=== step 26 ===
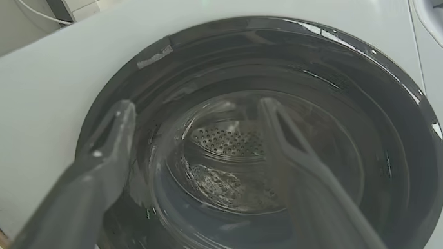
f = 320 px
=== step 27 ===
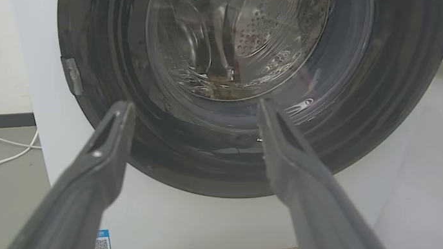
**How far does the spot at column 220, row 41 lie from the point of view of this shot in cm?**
46.8 centimetres

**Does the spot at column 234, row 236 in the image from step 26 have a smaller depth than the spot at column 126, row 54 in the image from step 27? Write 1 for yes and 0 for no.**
0

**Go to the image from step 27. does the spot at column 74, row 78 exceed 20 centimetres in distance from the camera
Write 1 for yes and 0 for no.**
1

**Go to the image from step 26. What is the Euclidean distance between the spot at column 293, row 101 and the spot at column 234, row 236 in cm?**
27.2 centimetres

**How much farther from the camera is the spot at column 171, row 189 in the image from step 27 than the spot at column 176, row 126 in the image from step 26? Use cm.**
9.2 centimetres

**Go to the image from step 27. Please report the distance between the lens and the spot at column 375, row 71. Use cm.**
45.2 centimetres

